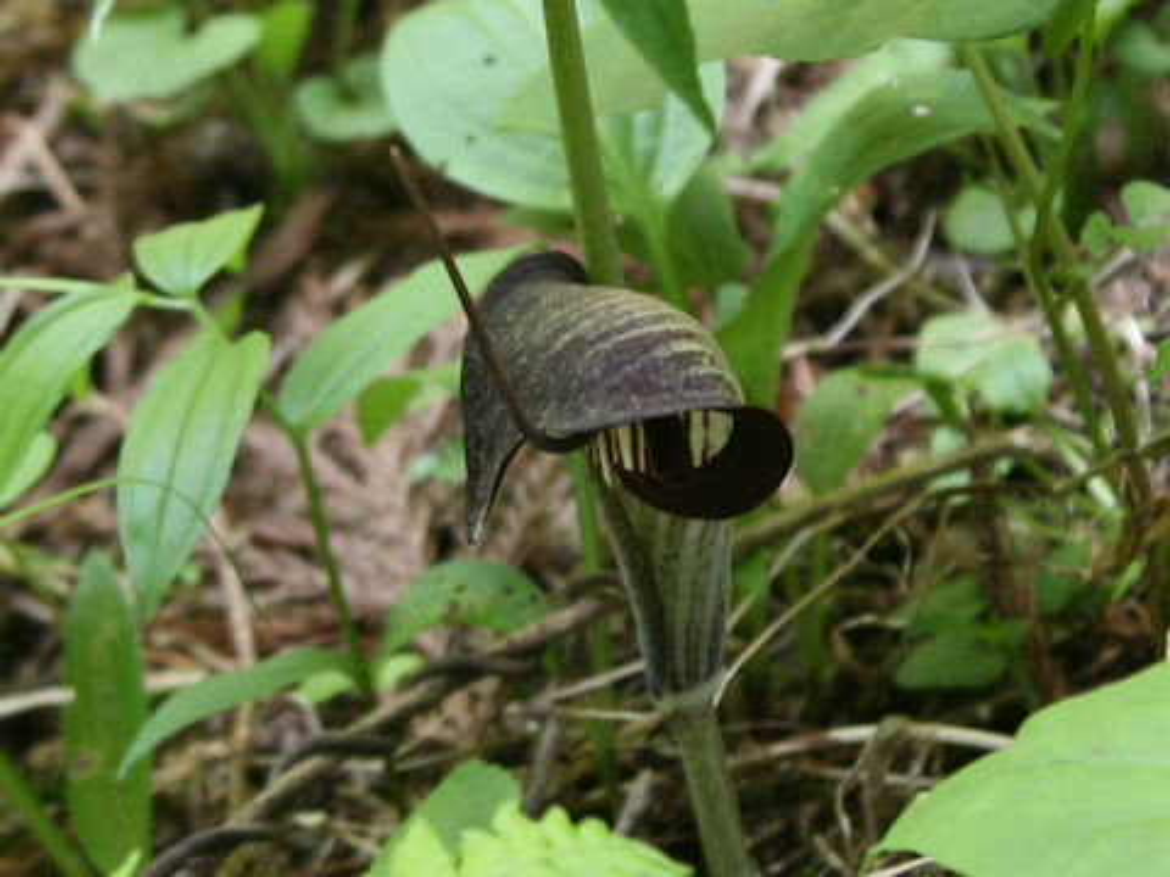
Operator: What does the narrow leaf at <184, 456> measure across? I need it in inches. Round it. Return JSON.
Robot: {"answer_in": 1}
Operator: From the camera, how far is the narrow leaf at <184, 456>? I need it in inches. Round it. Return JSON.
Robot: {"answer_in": 19}
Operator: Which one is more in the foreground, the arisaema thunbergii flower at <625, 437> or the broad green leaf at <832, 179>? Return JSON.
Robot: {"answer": "arisaema thunbergii flower"}
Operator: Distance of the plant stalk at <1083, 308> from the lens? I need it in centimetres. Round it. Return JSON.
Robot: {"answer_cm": 50}
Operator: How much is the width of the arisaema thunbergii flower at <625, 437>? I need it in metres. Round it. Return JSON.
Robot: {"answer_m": 0.06}
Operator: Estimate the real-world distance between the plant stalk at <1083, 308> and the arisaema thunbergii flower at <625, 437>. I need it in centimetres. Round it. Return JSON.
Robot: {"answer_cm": 15}
